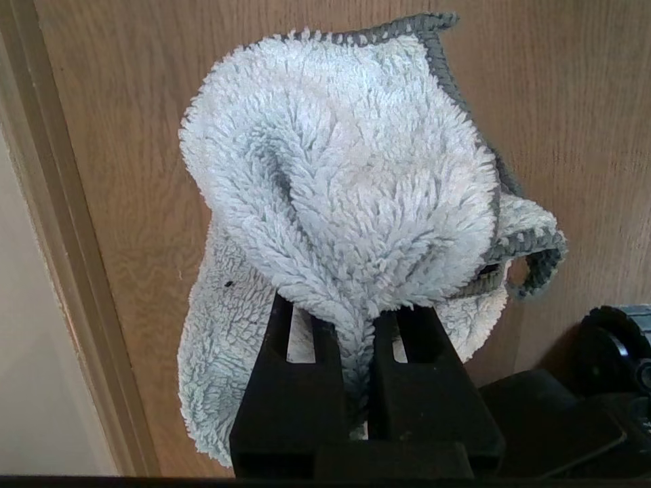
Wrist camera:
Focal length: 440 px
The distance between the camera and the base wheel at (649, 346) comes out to 43 centimetres.
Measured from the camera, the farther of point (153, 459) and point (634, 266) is point (153, 459).
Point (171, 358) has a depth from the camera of 55 centimetres.
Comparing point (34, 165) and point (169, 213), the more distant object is point (169, 213).
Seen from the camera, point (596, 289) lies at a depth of 52 centimetres.
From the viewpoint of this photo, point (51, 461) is 44 centimetres away.
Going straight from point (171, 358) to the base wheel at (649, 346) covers 52 centimetres.
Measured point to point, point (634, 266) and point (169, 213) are 52 centimetres apart.
